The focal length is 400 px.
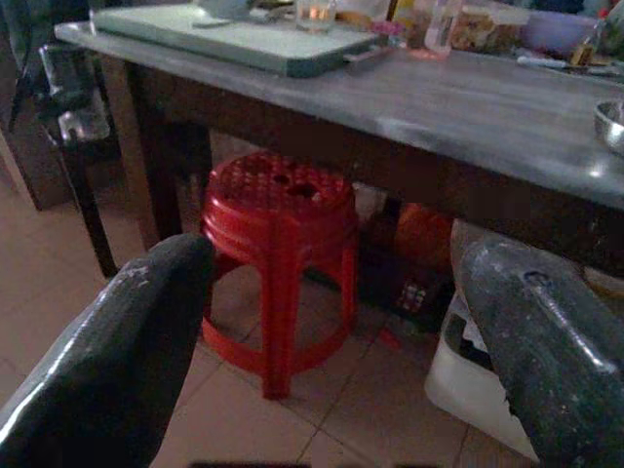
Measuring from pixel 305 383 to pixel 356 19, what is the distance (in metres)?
0.756

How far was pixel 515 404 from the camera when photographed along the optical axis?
76 millimetres

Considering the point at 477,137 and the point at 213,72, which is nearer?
the point at 477,137

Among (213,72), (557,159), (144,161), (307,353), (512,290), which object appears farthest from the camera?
(307,353)

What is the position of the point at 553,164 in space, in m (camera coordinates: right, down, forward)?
(0.201, -0.058, 0.338)

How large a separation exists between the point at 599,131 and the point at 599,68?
37.5 cm

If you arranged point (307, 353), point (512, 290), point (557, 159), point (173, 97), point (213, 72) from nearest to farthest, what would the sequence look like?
point (512, 290)
point (557, 159)
point (213, 72)
point (173, 97)
point (307, 353)

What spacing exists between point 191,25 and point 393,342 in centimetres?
82.2

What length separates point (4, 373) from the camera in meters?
0.880

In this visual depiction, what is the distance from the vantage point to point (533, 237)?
1.289 ft

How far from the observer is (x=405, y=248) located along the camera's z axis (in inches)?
39.76

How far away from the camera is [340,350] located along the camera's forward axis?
3.254 feet

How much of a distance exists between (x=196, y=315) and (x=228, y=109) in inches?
18.23

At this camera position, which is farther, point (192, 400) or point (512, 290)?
point (192, 400)

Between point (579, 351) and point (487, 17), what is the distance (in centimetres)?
73.4

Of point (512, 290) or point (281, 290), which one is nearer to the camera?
point (512, 290)

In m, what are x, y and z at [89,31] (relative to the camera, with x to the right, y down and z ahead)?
(-0.323, -0.286, 0.563)

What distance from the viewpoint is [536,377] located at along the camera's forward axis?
0.069 m

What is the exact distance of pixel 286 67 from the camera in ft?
1.504

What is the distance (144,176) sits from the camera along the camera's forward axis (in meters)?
0.694

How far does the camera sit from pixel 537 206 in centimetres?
37.1

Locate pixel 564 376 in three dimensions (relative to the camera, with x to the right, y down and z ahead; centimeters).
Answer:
(3.9, 2.3, 6.3)

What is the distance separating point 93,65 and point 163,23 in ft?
1.455
